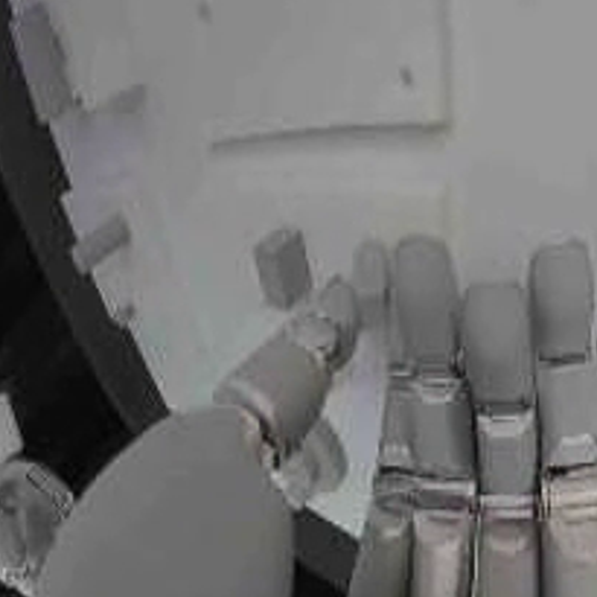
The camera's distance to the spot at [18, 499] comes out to 319 mm.
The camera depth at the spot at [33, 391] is 1070 mm.
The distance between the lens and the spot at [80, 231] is 317 mm.
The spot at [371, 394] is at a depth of 181 mm.
